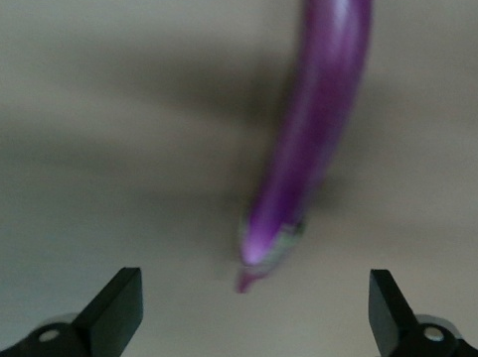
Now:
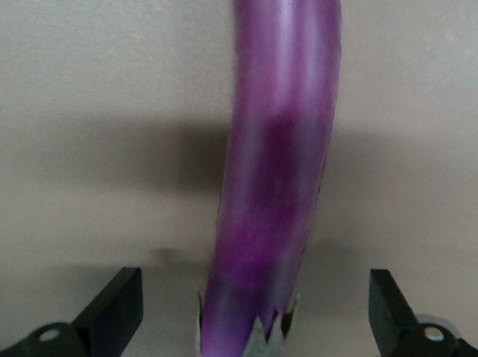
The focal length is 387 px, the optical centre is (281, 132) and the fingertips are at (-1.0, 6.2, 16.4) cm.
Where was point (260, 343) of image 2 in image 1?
[286, 235]
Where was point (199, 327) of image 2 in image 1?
[247, 223]
